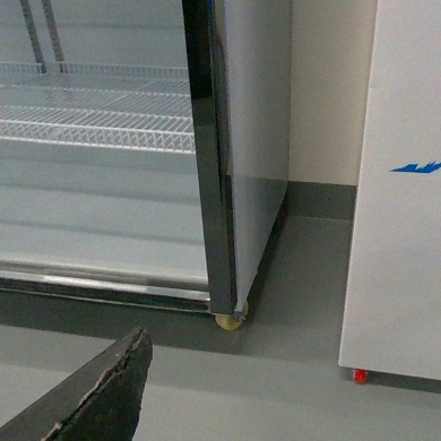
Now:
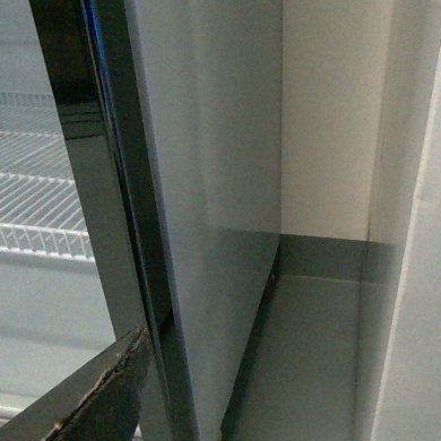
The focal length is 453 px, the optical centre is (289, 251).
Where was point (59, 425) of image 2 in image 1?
on the gripper
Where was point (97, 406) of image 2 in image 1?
on the gripper
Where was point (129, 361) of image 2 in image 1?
on the gripper
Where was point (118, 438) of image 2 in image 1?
on the gripper
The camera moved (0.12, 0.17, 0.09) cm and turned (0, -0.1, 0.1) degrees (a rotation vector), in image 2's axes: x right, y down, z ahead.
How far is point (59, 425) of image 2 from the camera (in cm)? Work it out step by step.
Same point in image 1: it moves with the camera, so can't triangulate
Depth ≈ 6.8 cm
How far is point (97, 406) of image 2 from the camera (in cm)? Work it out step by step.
Same point in image 1: it moves with the camera, so can't triangulate
Depth ≈ 7.6 cm
